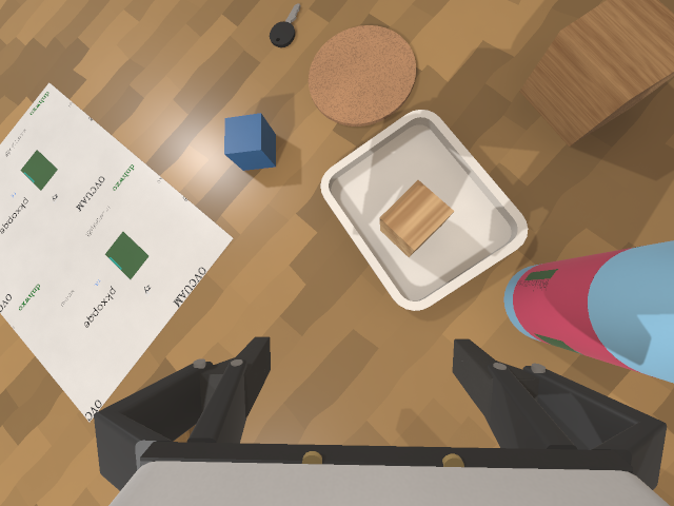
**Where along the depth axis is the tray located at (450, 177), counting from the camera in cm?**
about 23.0 cm

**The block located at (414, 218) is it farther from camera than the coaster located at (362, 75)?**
no

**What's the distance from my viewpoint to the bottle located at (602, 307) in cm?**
about 11.8 cm

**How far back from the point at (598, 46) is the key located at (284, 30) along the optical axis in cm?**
about 10.0 cm

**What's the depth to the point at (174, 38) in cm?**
about 29.9 cm

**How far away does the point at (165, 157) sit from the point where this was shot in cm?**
about 28.1 cm

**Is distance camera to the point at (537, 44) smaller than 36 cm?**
yes

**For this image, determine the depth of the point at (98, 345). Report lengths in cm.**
about 26.5 cm

